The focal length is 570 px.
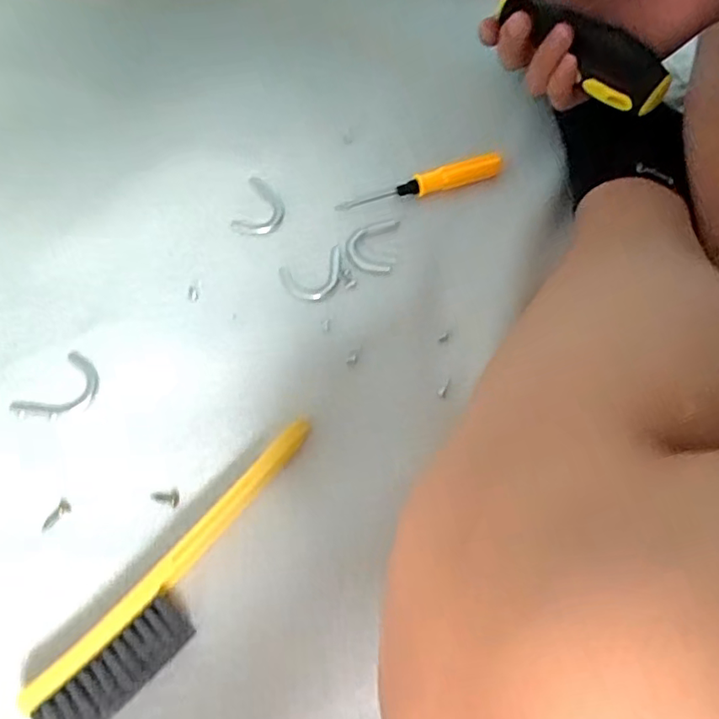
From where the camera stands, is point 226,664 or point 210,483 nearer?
point 226,664

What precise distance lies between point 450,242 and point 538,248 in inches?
2.27

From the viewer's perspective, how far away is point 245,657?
0.842ft

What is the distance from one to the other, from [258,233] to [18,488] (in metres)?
0.209

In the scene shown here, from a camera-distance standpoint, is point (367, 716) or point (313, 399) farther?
point (313, 399)

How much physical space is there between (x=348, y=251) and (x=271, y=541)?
0.632 ft

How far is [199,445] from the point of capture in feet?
1.014

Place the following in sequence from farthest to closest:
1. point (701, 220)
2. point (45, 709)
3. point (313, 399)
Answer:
point (701, 220) > point (313, 399) > point (45, 709)

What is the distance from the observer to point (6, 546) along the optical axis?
0.281 metres

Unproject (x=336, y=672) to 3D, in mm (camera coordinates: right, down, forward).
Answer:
(-10, 140, 254)

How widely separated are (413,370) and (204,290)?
143 mm

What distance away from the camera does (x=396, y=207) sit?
39.5 centimetres

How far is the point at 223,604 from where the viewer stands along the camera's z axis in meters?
0.266

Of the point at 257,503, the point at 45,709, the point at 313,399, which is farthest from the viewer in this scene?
the point at 313,399

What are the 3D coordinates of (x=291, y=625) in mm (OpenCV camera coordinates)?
(-31, 123, 263)

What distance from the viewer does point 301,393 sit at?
32.7 centimetres

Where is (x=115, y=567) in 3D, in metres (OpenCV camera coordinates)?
(-0.118, 0.101, 0.276)

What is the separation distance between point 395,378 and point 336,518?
0.292 feet

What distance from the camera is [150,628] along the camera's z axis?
0.248m

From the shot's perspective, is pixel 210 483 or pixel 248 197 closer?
pixel 210 483

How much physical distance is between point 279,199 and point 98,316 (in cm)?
14.6

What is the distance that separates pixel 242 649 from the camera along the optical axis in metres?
0.258

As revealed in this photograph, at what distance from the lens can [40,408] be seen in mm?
319
